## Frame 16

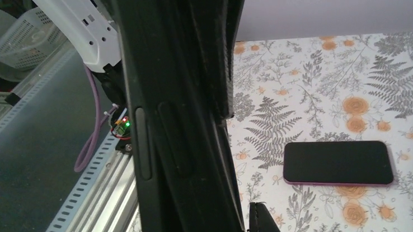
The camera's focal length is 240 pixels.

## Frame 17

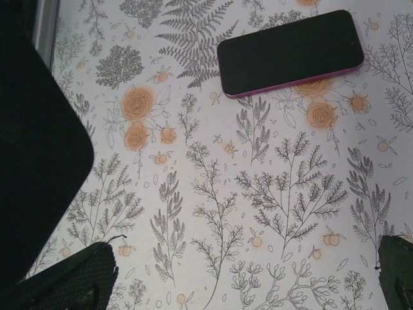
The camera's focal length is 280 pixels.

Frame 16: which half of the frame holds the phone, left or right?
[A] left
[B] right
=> B
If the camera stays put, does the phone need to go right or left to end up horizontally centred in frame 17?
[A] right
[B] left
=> B
